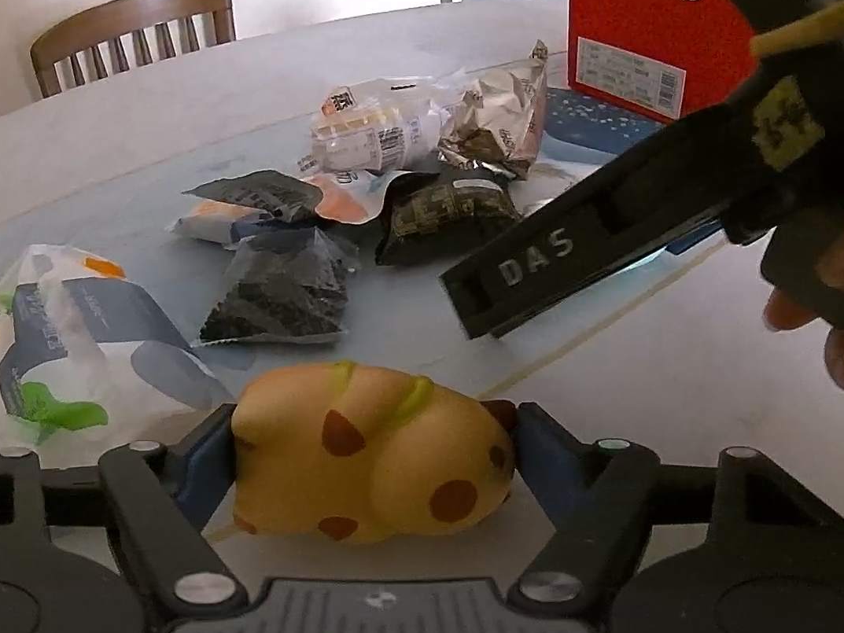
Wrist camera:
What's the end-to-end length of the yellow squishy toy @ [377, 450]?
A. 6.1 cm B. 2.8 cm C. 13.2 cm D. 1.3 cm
A
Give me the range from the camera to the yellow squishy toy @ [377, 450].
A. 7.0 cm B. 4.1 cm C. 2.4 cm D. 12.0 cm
D
